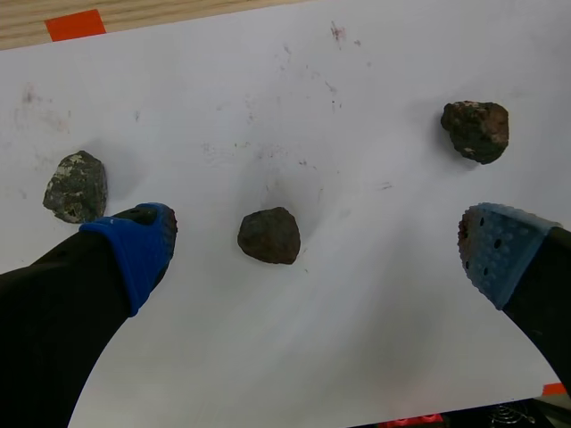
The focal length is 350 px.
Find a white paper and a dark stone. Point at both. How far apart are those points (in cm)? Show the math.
White paper: at (220, 118), depth ≈ 13.8 cm
Dark stone: at (268, 236), depth ≈ 13.5 cm
Offset across the image ≈ 5.0 cm
Depth offset = 13.8 − 13.5 = 0.3 cm
Distance = √(offset across the image² + depth offset²) = √(5.0² + 0.3²) = 5.0 cm
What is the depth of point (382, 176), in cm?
14.9
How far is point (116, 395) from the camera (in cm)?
18.0
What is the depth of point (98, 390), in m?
0.178
